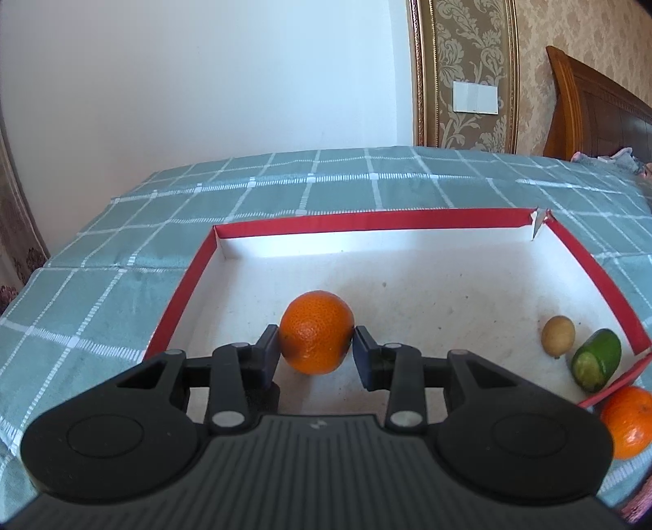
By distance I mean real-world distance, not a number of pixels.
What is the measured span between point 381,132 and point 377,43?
0.864 ft

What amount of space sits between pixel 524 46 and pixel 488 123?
37.7 cm

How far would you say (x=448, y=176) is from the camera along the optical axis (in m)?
0.41

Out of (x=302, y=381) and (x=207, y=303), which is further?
(x=207, y=303)

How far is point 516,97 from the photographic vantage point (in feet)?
2.33

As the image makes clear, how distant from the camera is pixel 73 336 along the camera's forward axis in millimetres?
196

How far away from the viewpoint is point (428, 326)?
18.6 centimetres

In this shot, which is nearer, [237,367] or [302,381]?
[237,367]

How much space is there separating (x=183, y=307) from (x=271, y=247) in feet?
0.32

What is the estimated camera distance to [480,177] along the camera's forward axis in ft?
1.33

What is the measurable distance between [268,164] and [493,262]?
0.41m

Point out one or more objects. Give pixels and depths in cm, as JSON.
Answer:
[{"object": "orange", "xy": [317, 331], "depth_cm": 13.1}, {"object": "red box", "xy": [366, 222], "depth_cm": 25.3}]

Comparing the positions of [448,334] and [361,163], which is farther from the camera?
[361,163]

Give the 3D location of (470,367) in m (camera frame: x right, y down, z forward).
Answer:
(0.049, 0.035, 0.084)

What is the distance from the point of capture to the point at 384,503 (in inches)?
1.48

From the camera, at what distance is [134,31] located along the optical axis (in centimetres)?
50.5

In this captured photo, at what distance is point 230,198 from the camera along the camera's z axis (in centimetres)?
40.3

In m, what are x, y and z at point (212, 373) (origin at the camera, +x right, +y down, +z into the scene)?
(-0.030, 0.033, 0.080)
